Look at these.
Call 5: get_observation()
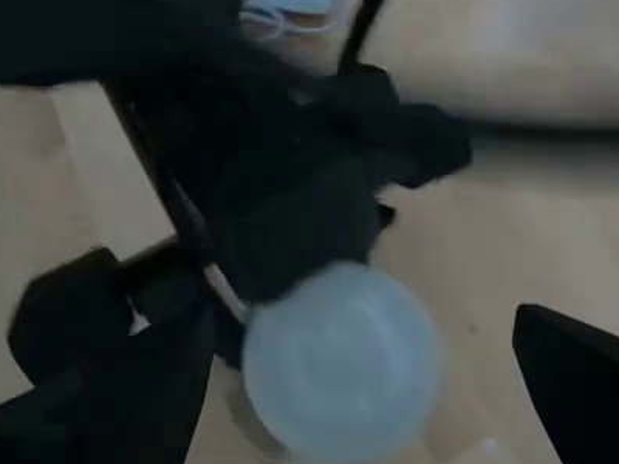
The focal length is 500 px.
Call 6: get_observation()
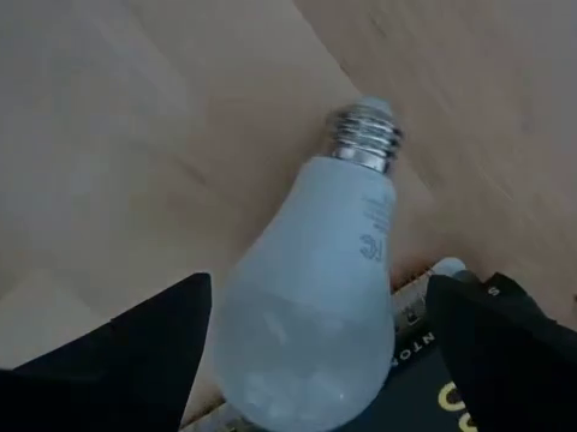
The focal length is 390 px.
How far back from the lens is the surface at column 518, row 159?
5.8 inches.
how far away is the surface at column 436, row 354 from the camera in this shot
5.4 inches.
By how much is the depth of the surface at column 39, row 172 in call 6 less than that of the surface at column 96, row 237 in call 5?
6.8 inches.
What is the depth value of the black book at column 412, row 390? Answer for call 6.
5.6 inches.
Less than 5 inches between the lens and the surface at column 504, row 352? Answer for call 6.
Yes.
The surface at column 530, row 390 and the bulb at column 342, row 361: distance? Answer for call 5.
2.1 inches.
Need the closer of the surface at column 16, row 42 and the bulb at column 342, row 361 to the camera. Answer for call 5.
The surface at column 16, row 42.
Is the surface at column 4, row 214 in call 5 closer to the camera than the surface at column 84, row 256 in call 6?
No.
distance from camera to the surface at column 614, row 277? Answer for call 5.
12.8 inches.
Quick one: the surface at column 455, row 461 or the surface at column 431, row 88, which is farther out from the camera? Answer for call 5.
The surface at column 431, row 88.
